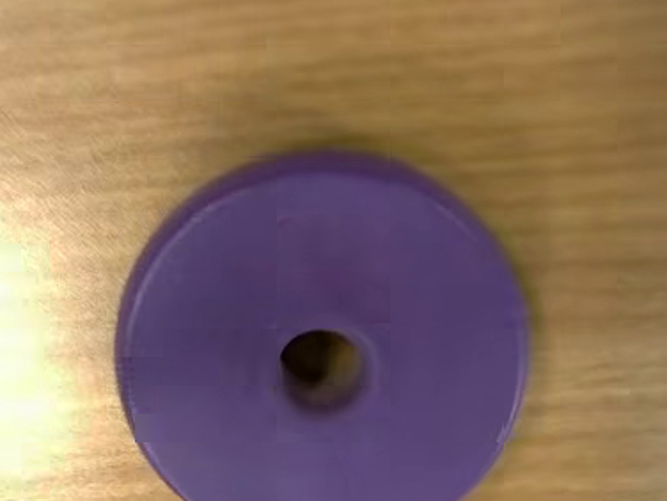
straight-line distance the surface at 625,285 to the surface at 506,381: 0.037 m
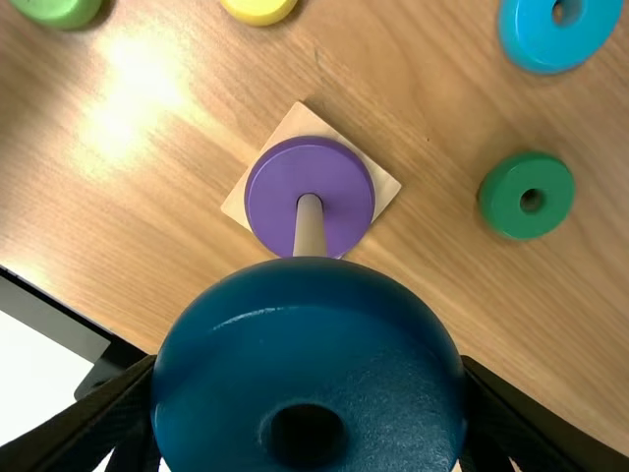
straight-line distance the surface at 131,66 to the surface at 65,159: 0.078 m
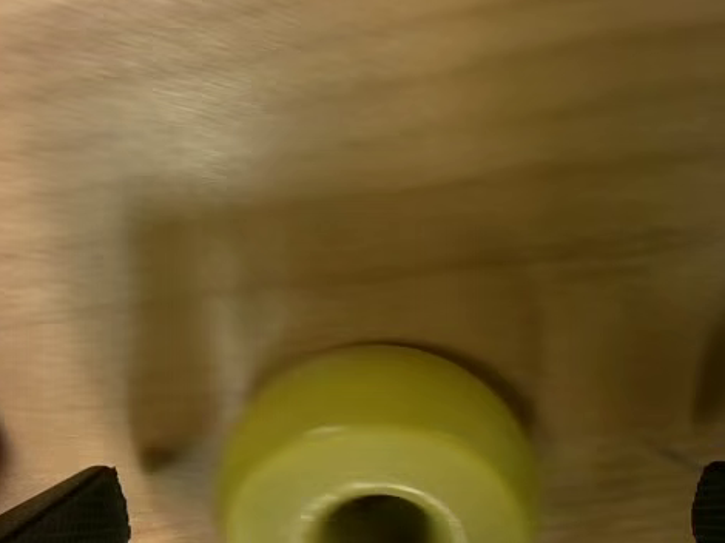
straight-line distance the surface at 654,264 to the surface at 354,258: 0.044 m
